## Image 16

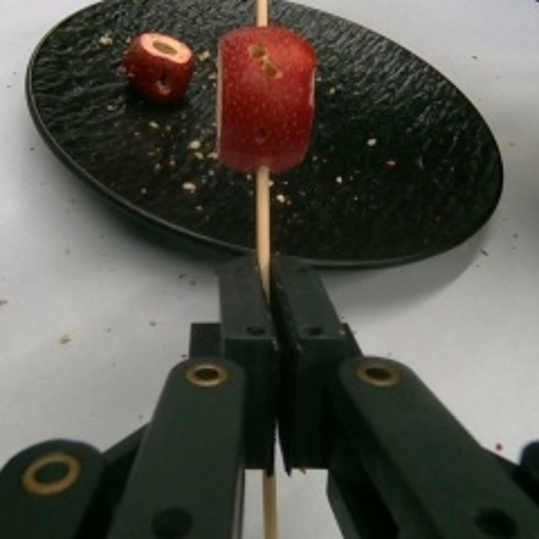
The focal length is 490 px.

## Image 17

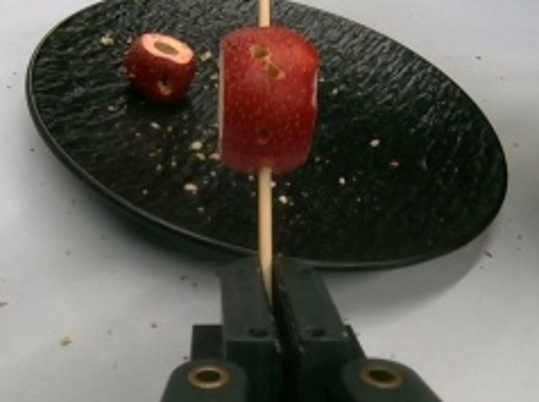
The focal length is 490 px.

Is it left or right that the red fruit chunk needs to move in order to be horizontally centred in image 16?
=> Right.
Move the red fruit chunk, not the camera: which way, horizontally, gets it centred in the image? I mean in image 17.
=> Right.
